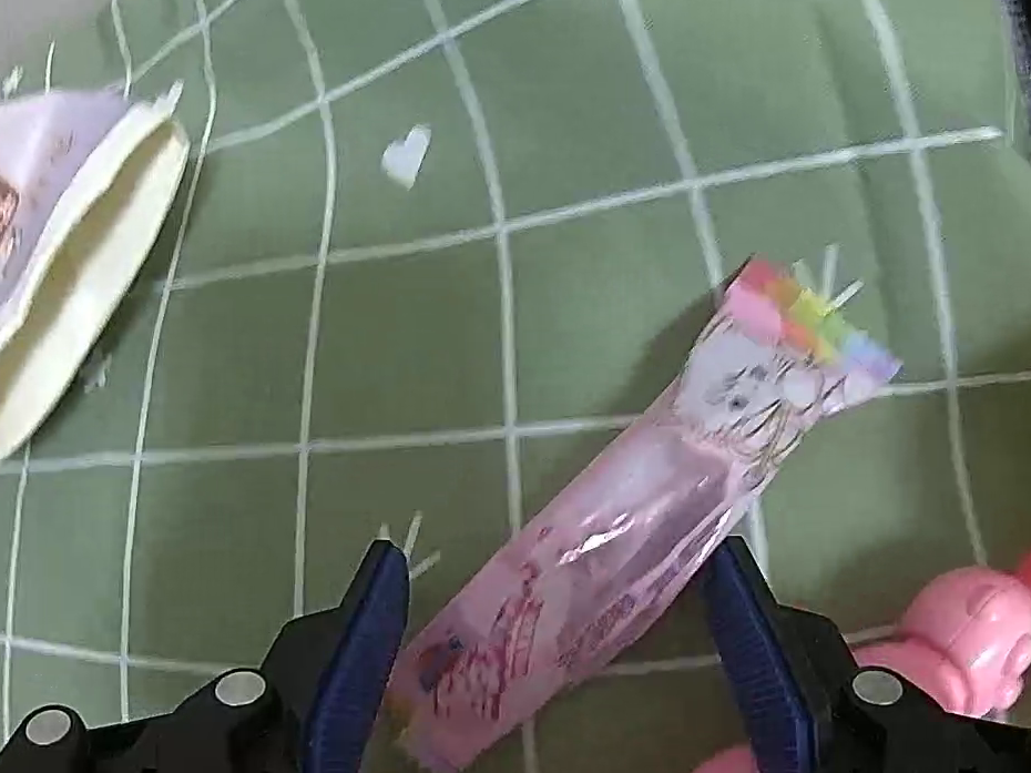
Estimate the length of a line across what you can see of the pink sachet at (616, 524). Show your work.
True size ~ 2.7 cm
Endpoints: (571, 484), (684, 585)
Size in the image = sqrt((684 - 571)**2 + (585 - 484)**2) = 152 px
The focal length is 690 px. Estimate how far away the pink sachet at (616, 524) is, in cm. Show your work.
Distance = focal length * true size / size in the image = 690 * 2.7 / 152 = 12.3 cm
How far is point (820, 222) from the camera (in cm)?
12.7
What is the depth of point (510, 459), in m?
0.139
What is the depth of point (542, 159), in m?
0.148
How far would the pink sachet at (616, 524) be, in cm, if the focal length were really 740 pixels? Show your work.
Distance = focal length * true size / size in the image = 740 * 2.7 / 152 = 13.1 cm
